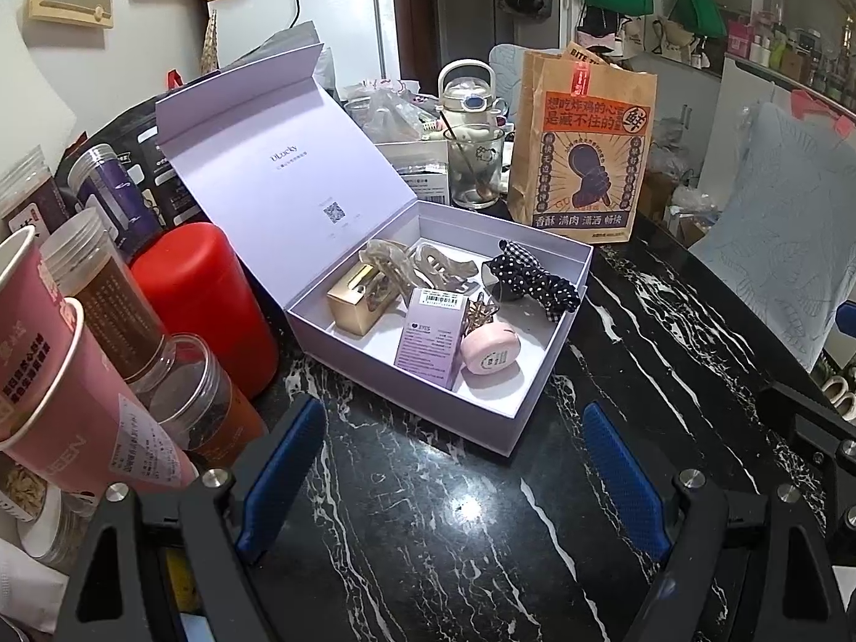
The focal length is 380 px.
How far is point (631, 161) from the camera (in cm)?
40.0
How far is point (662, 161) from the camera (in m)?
1.713
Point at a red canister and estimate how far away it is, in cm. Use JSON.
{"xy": [193, 278], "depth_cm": 23.0}
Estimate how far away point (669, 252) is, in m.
0.463
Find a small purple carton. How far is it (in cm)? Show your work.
Location: (432, 326)
Endpoints: (403, 328), (459, 342)
Size in pixels = sqrt((459 - 403)^2 + (342 - 328)^2) = 58 px
Real size ≈ 5.1 cm
Depth = focal length * real size / size in pixels = 380 * 5.1 / 58 = 33.4 cm
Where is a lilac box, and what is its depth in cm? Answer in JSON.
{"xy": [272, 159], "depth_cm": 34.9}
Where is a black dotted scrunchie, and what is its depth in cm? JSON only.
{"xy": [518, 270], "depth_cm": 34.7}
